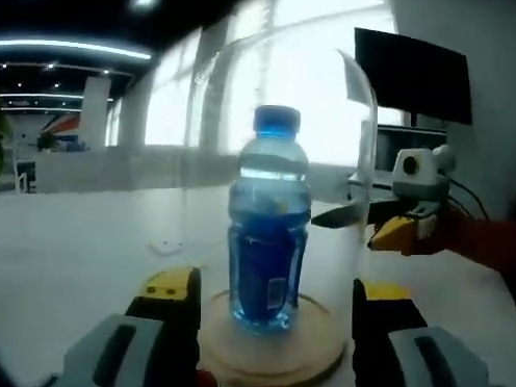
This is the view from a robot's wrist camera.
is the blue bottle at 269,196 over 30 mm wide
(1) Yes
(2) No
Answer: 1
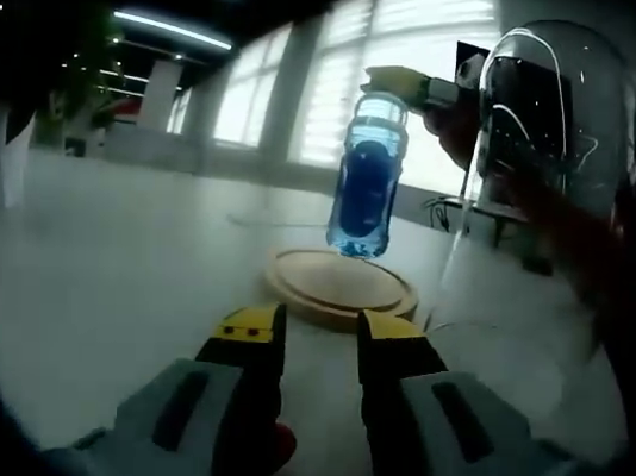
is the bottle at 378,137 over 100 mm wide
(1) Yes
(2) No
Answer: 2
